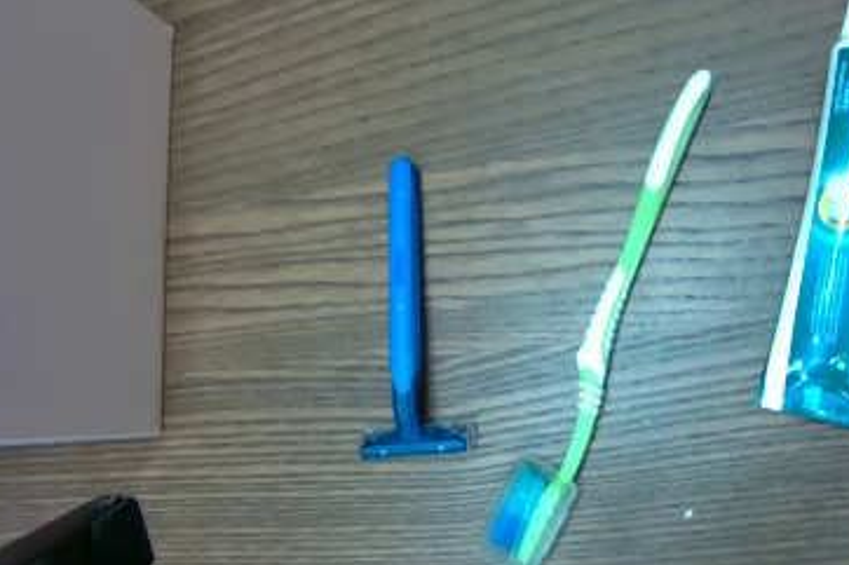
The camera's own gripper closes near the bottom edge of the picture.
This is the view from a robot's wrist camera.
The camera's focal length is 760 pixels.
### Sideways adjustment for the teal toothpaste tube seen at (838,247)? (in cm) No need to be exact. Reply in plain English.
11 centimeters right to line up with the teal toothpaste tube seen at (838,247).

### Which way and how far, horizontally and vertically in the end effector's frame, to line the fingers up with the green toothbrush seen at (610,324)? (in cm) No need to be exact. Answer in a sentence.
In the gripper's frame, pointing the fingers straight at the green toothbrush seen at (610,324) calls for a shift of 4 centimeters right and 6 centimeters down.

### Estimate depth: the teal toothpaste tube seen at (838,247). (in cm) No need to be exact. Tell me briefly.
Roughly 25 centimeters from the viewpoint.

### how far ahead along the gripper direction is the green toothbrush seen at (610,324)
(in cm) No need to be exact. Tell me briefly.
Looks like 16 centimeters.

